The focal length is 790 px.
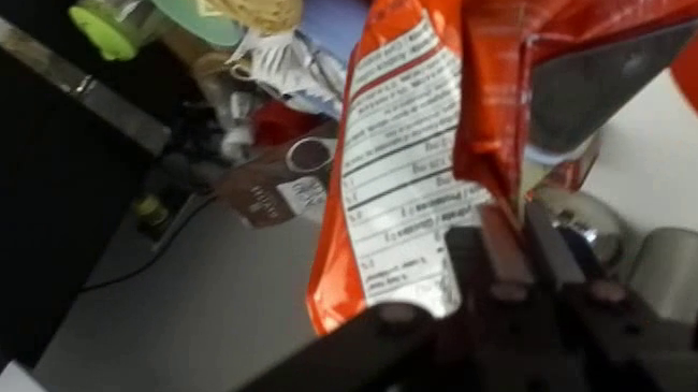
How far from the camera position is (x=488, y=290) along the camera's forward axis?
5.12 inches

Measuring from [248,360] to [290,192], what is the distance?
0.862 ft

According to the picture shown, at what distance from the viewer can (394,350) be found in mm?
112

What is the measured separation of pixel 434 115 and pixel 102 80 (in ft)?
2.83

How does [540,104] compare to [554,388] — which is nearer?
[554,388]

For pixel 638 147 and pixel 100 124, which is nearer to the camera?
pixel 638 147

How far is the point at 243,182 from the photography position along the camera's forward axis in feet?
2.95

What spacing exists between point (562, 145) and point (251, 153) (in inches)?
32.48

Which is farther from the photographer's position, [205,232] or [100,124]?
[205,232]

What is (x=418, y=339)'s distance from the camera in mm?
115

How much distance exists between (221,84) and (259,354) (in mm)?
348

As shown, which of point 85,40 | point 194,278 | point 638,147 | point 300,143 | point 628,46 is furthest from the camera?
point 194,278

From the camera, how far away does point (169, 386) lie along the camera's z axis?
42.00 inches

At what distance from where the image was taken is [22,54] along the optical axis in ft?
2.90

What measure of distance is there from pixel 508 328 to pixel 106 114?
92.4cm

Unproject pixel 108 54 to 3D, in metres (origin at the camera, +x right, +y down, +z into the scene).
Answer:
(-0.273, -0.162, 0.896)

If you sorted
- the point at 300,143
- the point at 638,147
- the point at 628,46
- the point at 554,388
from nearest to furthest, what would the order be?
the point at 554,388, the point at 628,46, the point at 638,147, the point at 300,143

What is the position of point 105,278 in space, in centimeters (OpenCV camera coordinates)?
(-37.1, 12.6, 121.4)

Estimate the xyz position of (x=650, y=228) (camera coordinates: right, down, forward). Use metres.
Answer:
(0.299, 0.032, 0.779)

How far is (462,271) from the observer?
0.15m

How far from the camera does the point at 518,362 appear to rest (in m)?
0.10

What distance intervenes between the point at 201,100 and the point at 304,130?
0.21 m

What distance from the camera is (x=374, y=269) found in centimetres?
18.1
